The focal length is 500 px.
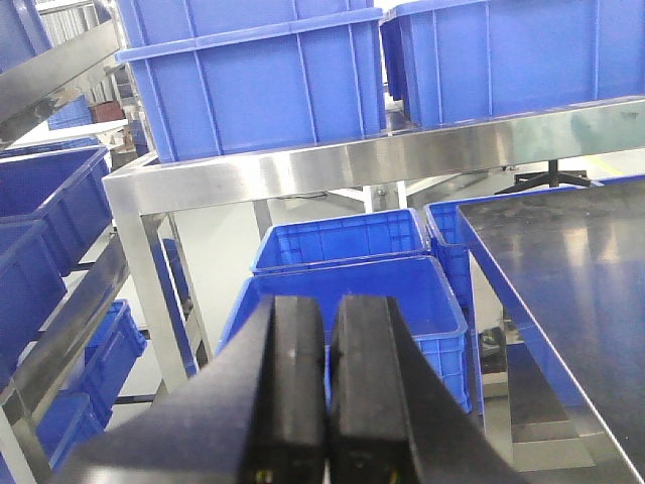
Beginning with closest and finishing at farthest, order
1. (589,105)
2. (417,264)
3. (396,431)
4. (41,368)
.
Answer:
(396,431)
(589,105)
(41,368)
(417,264)

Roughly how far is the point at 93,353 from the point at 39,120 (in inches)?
22.63

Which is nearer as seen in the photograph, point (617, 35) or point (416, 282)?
point (617, 35)

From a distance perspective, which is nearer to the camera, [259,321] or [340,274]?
[259,321]

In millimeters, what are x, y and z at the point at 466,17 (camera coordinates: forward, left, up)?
(628, -193, 252)

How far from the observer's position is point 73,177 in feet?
3.72

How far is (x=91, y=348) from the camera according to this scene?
123.1 cm

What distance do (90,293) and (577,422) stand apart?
3.013ft

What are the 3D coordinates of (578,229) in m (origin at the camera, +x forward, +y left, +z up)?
(0.524, -0.279, -0.011)

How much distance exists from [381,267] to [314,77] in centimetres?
57.2

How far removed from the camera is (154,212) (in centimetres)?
66.7

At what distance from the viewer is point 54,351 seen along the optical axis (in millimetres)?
877

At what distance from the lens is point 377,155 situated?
630mm

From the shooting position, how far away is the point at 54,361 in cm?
87.4

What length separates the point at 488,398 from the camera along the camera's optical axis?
707mm

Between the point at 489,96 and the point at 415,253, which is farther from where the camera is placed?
the point at 415,253

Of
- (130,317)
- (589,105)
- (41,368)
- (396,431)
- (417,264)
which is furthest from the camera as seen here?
(130,317)

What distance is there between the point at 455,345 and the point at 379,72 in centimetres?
45.1

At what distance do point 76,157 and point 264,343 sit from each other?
1.33 metres

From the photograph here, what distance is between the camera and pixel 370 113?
25.87 inches

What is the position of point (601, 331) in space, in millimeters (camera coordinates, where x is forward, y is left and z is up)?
(360, -208, -80)

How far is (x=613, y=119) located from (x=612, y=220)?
5.46 inches

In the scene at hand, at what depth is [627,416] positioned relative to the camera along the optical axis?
0.929 feet
